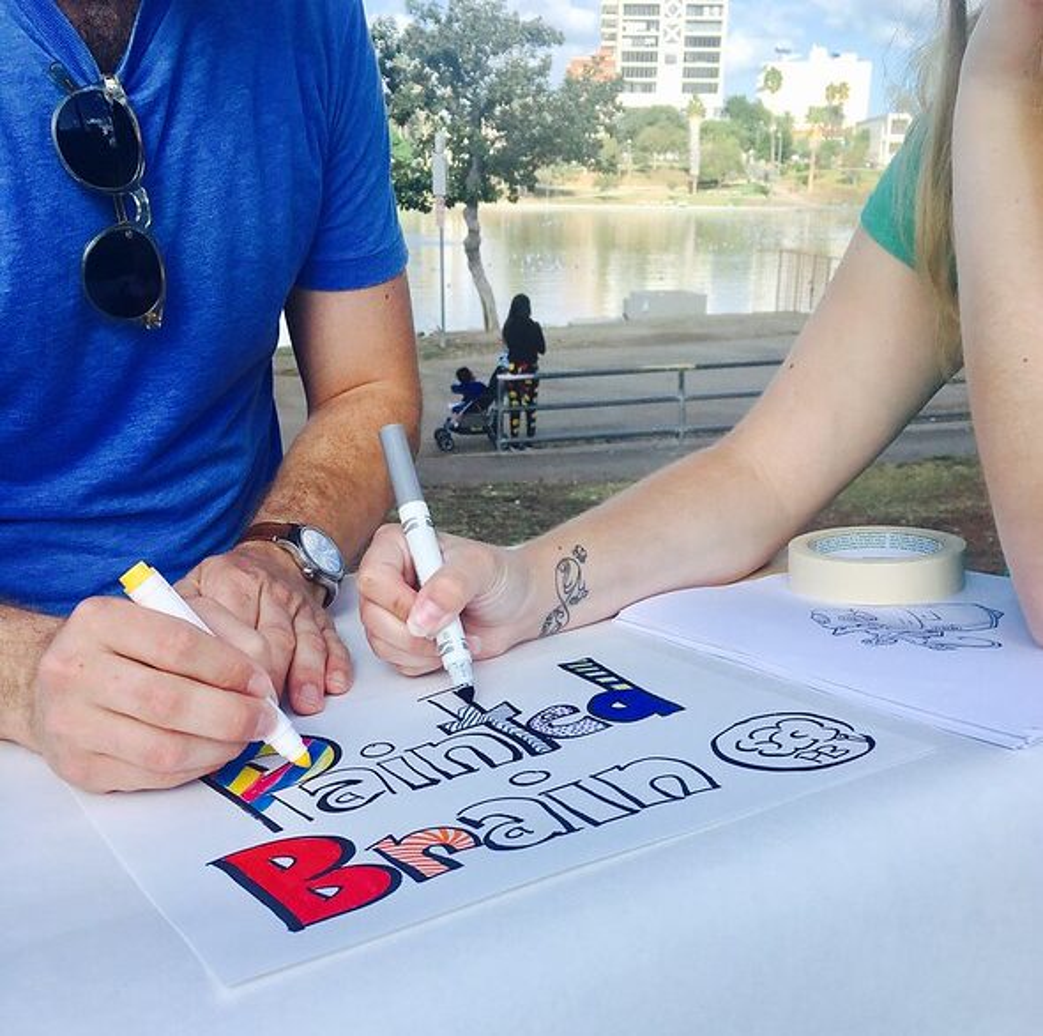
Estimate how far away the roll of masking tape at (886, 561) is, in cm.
109.6
